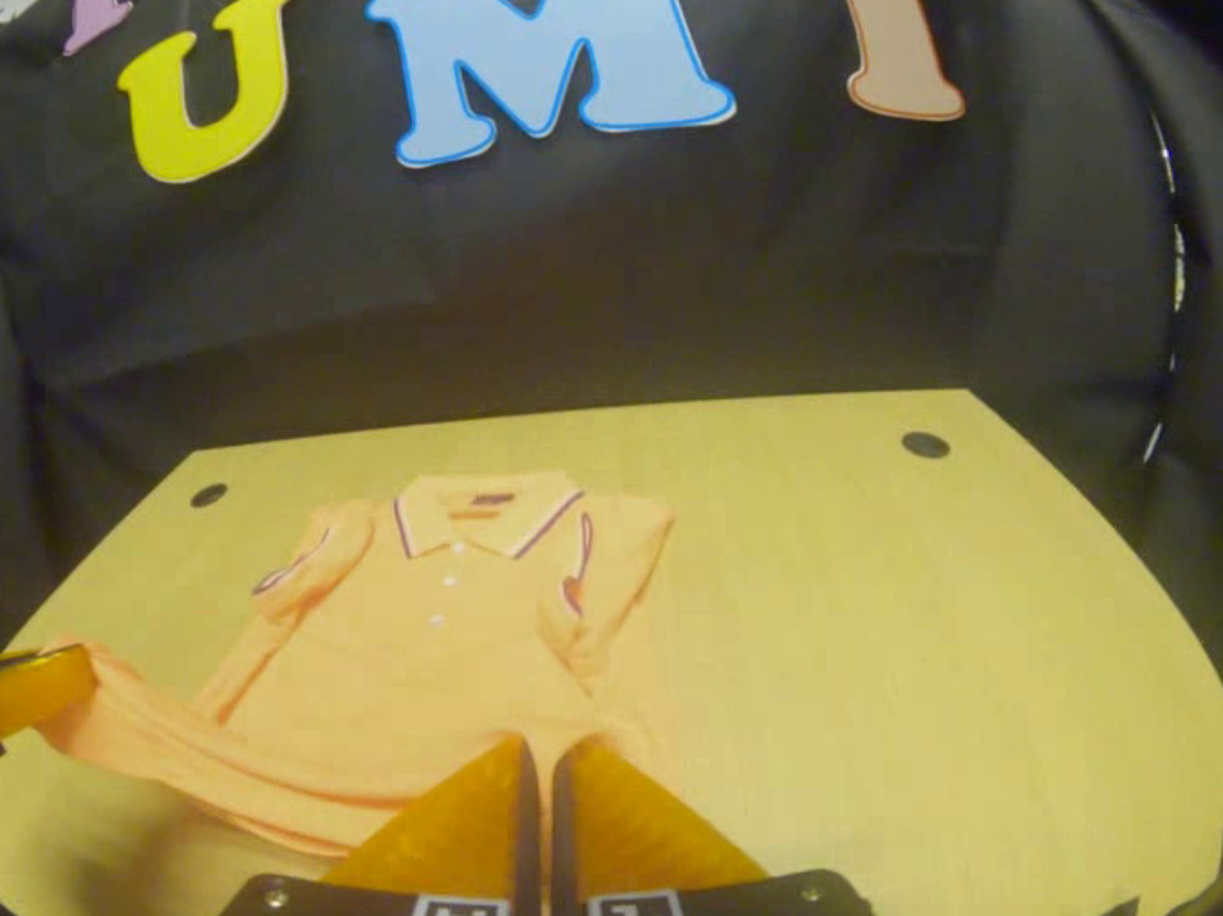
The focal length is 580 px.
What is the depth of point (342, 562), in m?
0.46
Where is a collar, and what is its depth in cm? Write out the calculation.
Location: (532, 499)
Opposite edges: (394, 519), (564, 513)
Size in the image = sqrt((564 - 394)^2 + (519 - 513)^2) = 170 px
Actual size: about 15.4 cm
Distance = focal length * actual size / size in the image = 580 * 15.4 / 170 = 52.5 cm
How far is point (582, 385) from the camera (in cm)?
65.4
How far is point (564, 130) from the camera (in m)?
0.46
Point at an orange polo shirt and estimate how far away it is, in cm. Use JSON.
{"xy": [452, 595], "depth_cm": 42.3}
